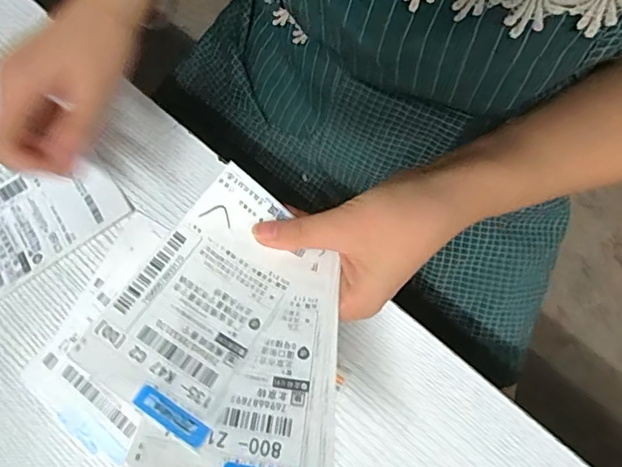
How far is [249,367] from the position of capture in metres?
0.234

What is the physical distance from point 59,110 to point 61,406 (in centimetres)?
19.4

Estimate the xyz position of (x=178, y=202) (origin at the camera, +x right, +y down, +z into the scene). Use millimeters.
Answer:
(-100, -24, 339)

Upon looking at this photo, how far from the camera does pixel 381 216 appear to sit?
254 millimetres

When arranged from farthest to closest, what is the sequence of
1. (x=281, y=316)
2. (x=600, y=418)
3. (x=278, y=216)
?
(x=600, y=418) → (x=278, y=216) → (x=281, y=316)

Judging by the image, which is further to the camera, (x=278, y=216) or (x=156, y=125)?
(x=156, y=125)

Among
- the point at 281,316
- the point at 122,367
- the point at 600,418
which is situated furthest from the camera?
the point at 600,418

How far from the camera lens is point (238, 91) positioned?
1.502 ft

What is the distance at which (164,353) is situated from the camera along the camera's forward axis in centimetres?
22.9

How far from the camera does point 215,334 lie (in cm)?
24.0

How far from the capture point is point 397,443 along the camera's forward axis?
327 mm

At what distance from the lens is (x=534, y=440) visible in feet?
1.078

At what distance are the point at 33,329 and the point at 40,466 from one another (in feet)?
0.281

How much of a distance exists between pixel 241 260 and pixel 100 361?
0.087 m

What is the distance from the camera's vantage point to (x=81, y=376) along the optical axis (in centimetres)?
31.6

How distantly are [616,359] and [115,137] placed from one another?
1.009 m

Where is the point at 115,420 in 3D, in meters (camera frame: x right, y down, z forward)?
(-0.130, 0.121, 0.313)

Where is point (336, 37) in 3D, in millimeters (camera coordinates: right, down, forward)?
(16, -129, 297)

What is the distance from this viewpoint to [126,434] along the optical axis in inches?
12.28

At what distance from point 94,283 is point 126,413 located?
0.291ft

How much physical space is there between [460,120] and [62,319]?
0.330 metres

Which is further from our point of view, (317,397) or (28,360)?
(28,360)

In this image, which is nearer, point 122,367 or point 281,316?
point 122,367
